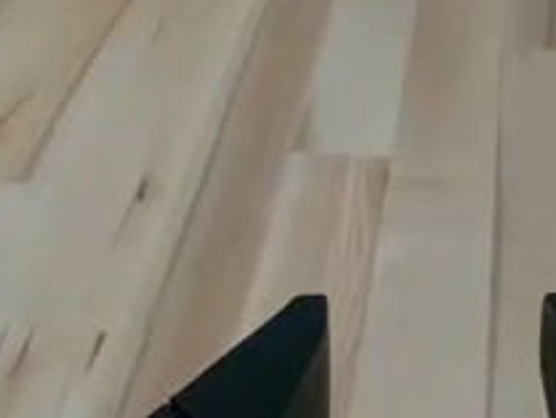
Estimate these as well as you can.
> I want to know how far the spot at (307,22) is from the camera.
44.3 cm
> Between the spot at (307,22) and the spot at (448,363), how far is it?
21.5 cm
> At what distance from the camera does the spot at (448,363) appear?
29.4 cm
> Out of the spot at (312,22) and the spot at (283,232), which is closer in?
The spot at (283,232)
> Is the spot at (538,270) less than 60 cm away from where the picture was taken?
Yes
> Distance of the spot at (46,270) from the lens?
34.7 cm
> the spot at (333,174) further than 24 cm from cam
Yes
